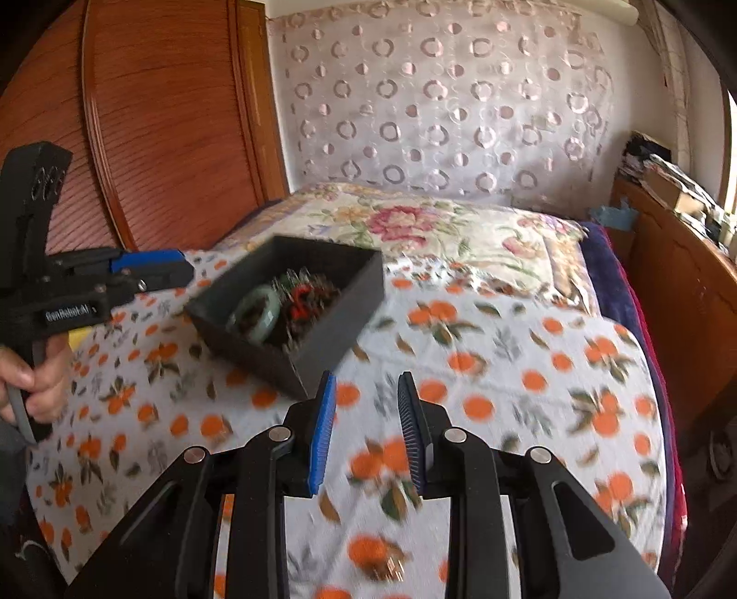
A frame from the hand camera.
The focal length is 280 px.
Of the two, pixel (575, 153) and pixel (150, 383), which is closest to the camera?
=> Pixel (150, 383).
Verify: pixel (293, 478) has smaller depth from the camera than pixel (159, 130). Yes or no?
=> Yes.
Which object has the greater depth, pixel (484, 329) or pixel (535, 207)?
=> Pixel (535, 207).
Judging from the image, how far is pixel (575, 153) from pixel (159, 130)? (in centimeters) Roughly is fine.
=> Approximately 216 cm.
Range to pixel (408, 91)? (in centimeters) Roughly is fine.
=> Approximately 143 cm.
